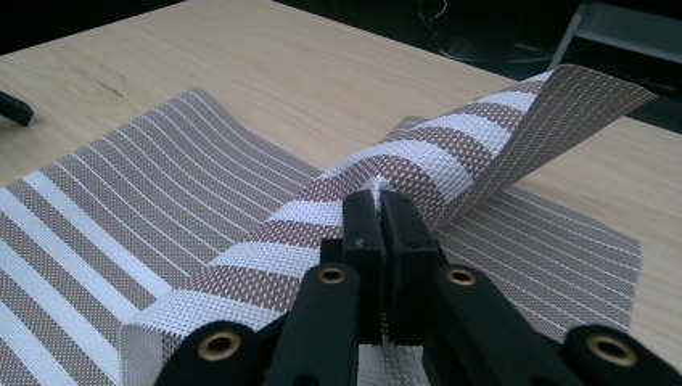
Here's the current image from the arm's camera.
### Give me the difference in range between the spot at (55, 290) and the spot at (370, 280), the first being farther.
around 15.6cm

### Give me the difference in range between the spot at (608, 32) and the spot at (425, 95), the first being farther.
around 124.8cm

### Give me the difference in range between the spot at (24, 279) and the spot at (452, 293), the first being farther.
around 16.8cm

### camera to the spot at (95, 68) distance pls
around 43.6cm

